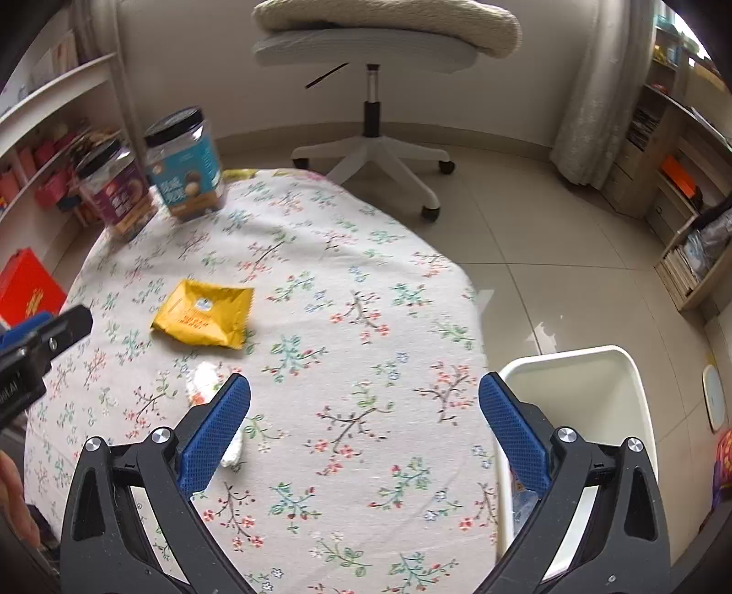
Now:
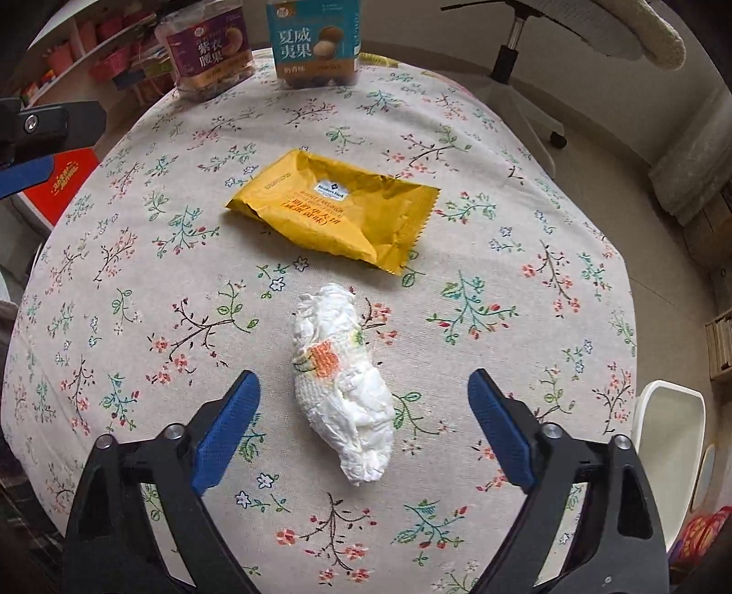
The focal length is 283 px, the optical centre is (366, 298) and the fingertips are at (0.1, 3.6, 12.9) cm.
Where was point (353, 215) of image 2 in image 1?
[216, 317]
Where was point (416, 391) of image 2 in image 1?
[260, 414]
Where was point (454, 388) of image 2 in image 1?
[284, 408]
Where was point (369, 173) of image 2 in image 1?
[220, 288]
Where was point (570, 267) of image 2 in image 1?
[380, 302]
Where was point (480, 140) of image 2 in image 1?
[310, 225]
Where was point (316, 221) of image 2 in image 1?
[196, 327]
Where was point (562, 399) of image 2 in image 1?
[378, 402]
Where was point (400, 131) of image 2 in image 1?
[248, 243]
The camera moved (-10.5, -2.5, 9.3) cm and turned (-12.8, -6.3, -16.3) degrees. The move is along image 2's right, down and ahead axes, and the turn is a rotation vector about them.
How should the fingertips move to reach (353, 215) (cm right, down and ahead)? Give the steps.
Same point in image 1: (216, 317)
Lens distortion: too large to triangulate
Depth by eye ≈ 16.9 cm
Right of the camera = (x − centre x) × depth ÷ focal length = (353 − 366) × 16.9 ÷ 283 = -0.8 cm
Down from the camera = (y − centre y) × depth ÷ focal length = (215 − 298) × 16.9 ÷ 283 = -5.0 cm
From the fingertips = (right, down, depth) − fingertips = (-0.8, -5.0, 16.9) − (0.1, 3.6, 12.9) = (-0.9, -8.6, 4.0) cm
Would the fingertips close on that exact spot? no
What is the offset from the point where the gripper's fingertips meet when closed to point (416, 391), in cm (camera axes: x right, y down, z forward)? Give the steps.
Same point in image 1: (260, 414)
Lens distortion: too large to triangulate
Depth by eye ≈ 13.8 cm
Right of the camera ≈ 2.6 cm
Down from the camera ≈ 4.8 cm
From the fingertips = (right, down, depth) − fingertips = (2.6, 4.8, 13.8) − (0.1, 3.6, 12.9) = (2.5, 1.2, 0.9) cm
Would the fingertips close on that exact spot? maybe
